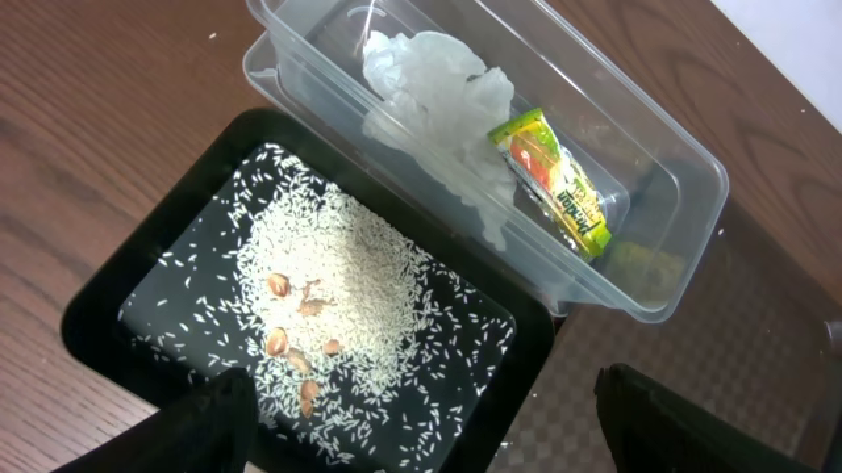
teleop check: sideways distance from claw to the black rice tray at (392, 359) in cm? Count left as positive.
2.3
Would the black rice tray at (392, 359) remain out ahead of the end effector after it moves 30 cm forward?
No.
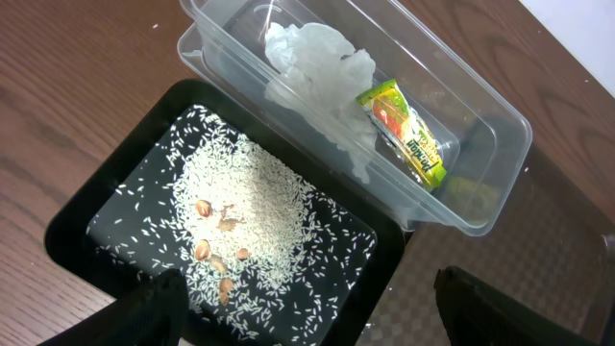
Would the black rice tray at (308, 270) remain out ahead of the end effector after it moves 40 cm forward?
No.
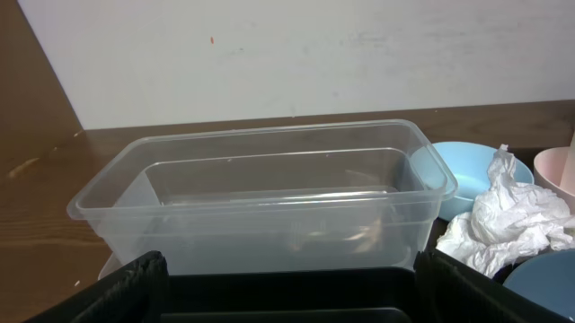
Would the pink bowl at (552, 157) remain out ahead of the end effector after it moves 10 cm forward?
Yes.
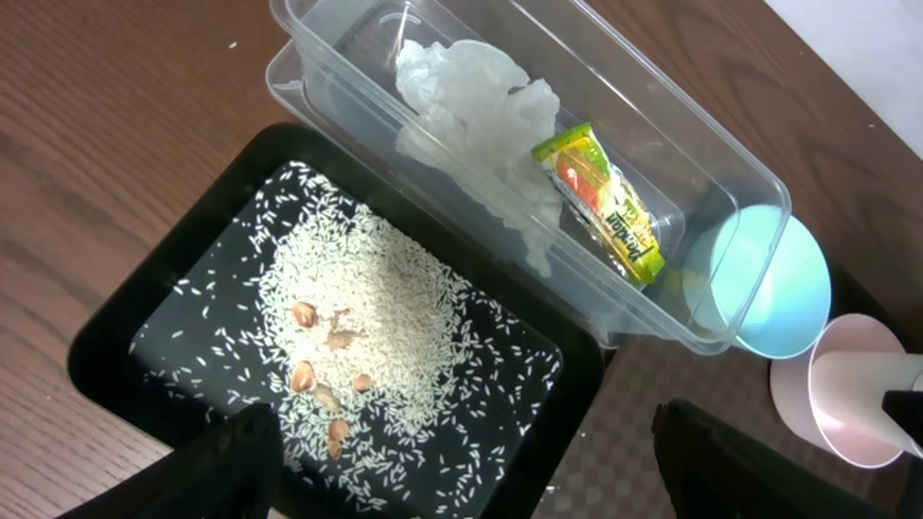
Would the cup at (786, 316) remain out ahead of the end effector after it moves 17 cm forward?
Yes.
